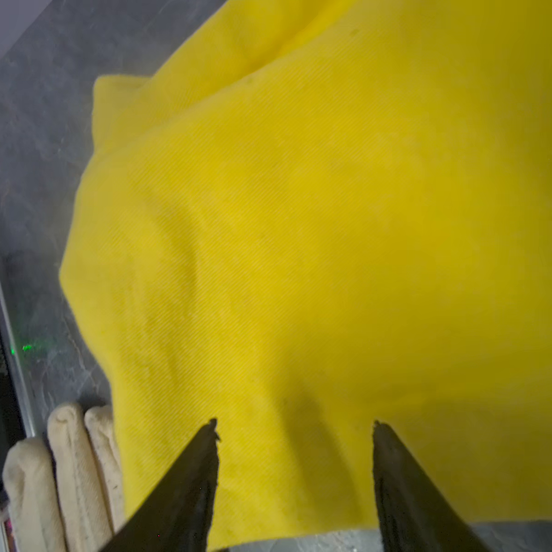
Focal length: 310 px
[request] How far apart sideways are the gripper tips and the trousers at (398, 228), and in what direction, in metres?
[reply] 0.041 m right
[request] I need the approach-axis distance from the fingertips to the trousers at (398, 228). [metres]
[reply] 0.052 m
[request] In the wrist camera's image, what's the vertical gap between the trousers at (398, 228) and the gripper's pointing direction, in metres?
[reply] 0.048 m up
